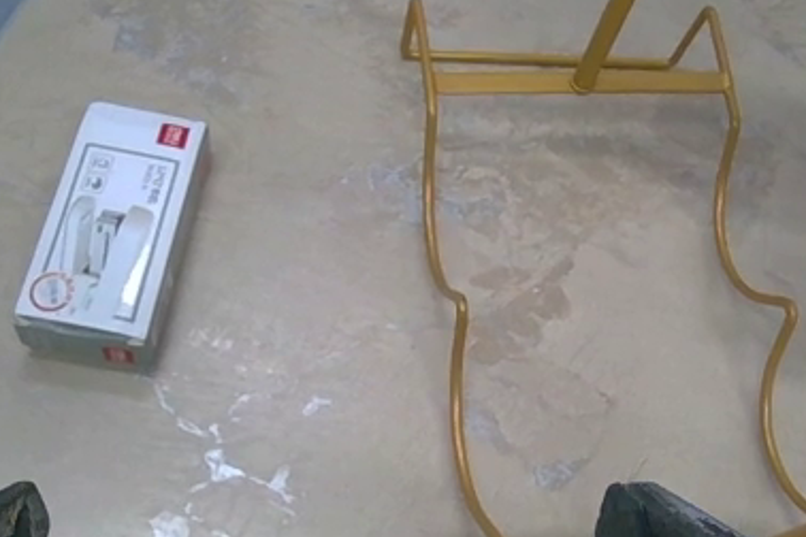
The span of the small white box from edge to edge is 2.2 in.
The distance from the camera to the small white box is 14.5 in.
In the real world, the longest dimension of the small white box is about 4.5 in.
